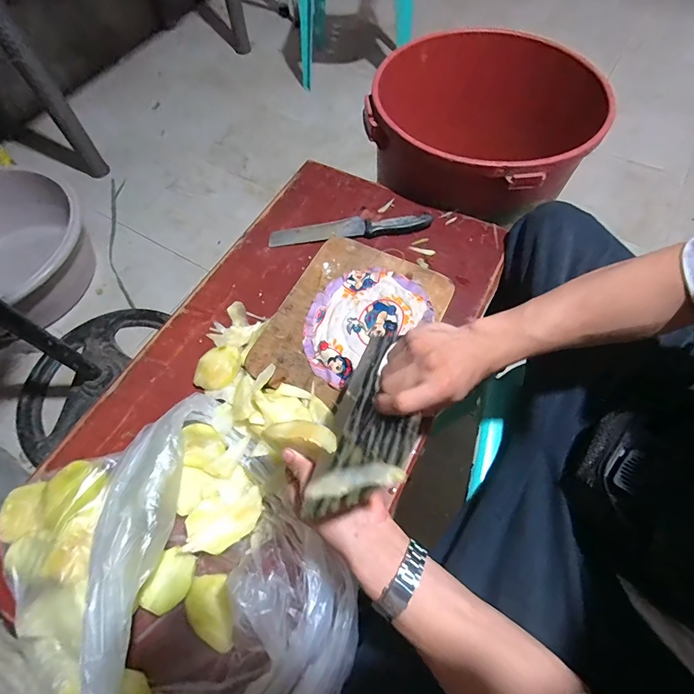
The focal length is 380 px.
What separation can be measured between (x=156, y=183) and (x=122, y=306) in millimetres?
529

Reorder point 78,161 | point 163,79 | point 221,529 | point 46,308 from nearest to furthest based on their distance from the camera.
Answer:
point 221,529 < point 46,308 < point 78,161 < point 163,79

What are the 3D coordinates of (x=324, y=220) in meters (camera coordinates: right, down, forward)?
(-0.042, -0.242, 0.721)

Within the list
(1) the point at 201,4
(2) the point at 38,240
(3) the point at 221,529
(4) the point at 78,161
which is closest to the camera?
(3) the point at 221,529

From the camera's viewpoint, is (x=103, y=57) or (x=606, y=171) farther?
(x=103, y=57)

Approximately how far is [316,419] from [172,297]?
2.760 feet

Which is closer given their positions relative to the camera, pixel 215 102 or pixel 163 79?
pixel 215 102

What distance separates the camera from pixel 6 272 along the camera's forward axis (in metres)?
1.251

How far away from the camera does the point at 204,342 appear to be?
60.5 cm

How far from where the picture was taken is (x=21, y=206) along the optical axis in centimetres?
117.8

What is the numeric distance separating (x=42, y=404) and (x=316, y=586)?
1016 millimetres

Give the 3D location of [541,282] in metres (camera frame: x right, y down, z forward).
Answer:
(0.306, -0.101, 0.593)

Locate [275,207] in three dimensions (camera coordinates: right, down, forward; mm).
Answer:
(-139, -270, 734)

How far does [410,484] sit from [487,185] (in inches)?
26.62

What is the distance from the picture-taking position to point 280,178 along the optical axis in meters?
1.453

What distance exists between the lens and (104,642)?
12.81 inches

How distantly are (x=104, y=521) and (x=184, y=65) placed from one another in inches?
76.04

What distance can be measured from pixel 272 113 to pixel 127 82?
710mm

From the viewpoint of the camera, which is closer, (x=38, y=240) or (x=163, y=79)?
(x=38, y=240)

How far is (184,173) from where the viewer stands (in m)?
1.397

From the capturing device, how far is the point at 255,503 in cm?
47.4

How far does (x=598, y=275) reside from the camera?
0.365 metres

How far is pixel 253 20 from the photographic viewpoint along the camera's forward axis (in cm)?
202.6
